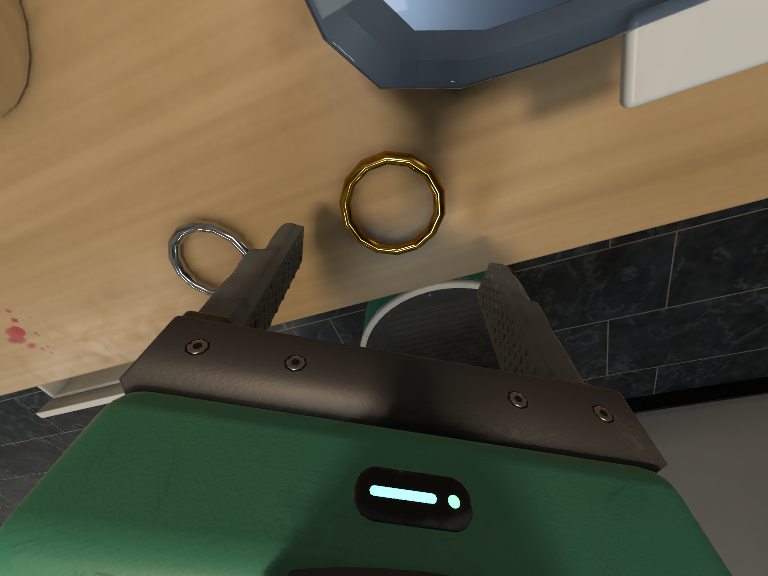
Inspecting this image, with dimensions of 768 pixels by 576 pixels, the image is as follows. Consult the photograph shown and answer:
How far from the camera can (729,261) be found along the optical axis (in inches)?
42.70

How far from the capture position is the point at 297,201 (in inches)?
8.39

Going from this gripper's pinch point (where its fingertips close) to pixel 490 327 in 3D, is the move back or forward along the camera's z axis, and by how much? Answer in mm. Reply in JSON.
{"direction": "back", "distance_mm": 19}

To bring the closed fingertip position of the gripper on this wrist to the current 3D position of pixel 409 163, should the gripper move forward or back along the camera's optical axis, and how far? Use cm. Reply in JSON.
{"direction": "forward", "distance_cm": 2.5}

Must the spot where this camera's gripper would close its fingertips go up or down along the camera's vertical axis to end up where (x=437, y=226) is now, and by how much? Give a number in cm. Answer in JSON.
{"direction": "up", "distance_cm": 2.6}

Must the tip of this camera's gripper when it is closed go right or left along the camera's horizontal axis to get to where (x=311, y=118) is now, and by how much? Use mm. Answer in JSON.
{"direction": "left", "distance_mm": 46}

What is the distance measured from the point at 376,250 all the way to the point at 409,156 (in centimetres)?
6.3

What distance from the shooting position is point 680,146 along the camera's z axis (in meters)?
0.184

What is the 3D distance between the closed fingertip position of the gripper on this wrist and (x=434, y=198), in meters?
0.061

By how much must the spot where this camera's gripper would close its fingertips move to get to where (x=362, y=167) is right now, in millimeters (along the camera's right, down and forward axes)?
(-18, -57, 28)

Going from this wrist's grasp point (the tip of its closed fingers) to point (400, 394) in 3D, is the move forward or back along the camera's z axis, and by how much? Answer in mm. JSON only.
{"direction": "back", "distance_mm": 94}

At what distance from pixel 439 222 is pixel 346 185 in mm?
62

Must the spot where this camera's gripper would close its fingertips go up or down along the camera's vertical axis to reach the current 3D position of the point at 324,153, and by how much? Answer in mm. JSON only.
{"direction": "up", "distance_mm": 67}

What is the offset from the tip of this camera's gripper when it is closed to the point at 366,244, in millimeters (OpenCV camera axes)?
(-17, -16, 55)

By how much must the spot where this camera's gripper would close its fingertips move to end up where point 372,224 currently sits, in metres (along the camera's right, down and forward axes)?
(-0.013, -0.029, 0.055)

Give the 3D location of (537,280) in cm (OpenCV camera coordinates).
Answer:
(54.1, -2.6, 116.2)

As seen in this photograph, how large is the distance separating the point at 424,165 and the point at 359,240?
62mm

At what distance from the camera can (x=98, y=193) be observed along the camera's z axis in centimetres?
21.7

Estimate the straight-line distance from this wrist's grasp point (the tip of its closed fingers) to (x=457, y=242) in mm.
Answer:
76

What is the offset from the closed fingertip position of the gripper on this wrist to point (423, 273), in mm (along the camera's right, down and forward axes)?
(23, 3, 74)
